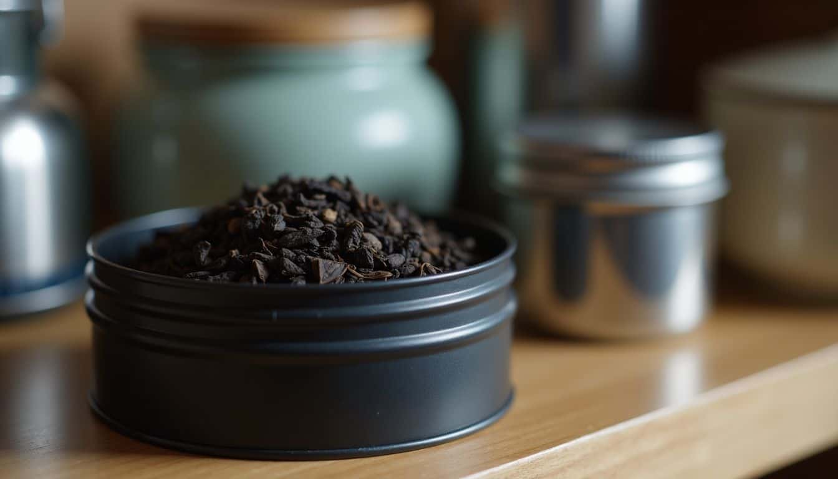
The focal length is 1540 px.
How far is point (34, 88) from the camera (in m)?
0.489
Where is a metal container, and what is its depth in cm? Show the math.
Pixel: (297, 353)
Opposite edges: (93, 350), (509, 357)
Span in the image = √((509 − 93)² + (357 − 350)²) = 416 px
Physical span ≈ 10.4 cm
Distance from the camera = focal length × physical span ÷ span in the image = 1540 × 10.4 ÷ 416 = 38.5 cm
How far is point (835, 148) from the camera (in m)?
0.489
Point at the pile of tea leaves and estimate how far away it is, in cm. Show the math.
Pixel: (305, 239)
Opposite edges: (141, 247), (471, 239)
Span in the image = √((471 − 141)² + (247 − 239)²) = 330 px
Physical span ≈ 8.6 cm
Distance from the camera = focal length × physical span ÷ span in the image = 1540 × 8.6 ÷ 330 = 40.1 cm
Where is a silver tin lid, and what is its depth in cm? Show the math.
Pixel: (613, 160)
Opposite edges: (504, 157), (722, 165)
Span in the image = √((722 − 504)² + (165 − 157)²) = 218 px
Physical span ≈ 6.6 cm
Distance from the camera = focal length × physical span ÷ span in the image = 1540 × 6.6 ÷ 218 = 46.6 cm
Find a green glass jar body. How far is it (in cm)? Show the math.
Pixel: (285, 124)
Opposite edges: (117, 129), (454, 116)
Span in the image = √((454 − 117)² + (129 − 116)²) = 337 px
Physical span ≈ 10.9 cm
Distance from the camera = focal length × physical span ÷ span in the image = 1540 × 10.9 ÷ 337 = 49.8 cm
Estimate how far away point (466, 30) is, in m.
0.561
